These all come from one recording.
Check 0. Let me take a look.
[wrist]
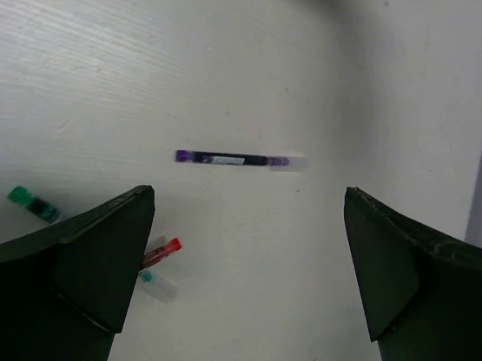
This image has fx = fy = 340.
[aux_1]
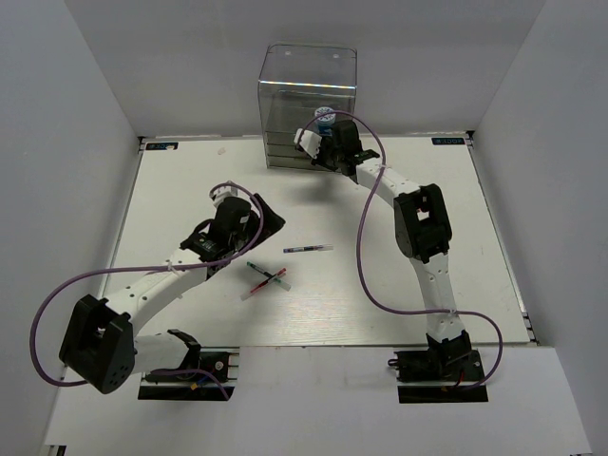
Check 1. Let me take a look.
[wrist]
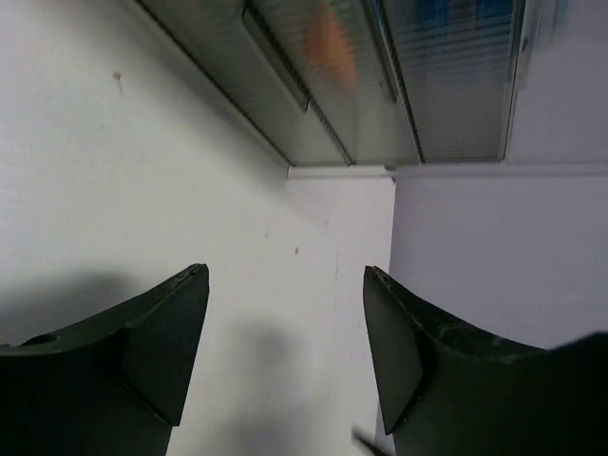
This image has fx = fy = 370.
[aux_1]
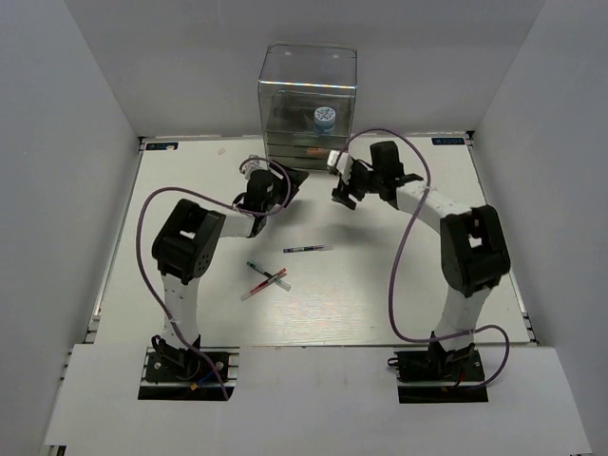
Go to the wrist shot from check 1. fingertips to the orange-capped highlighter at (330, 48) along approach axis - 97 mm
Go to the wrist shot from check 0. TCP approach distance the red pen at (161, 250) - 22 mm
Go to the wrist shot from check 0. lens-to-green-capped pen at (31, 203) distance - 205 mm
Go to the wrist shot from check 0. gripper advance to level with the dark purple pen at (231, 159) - 99 mm
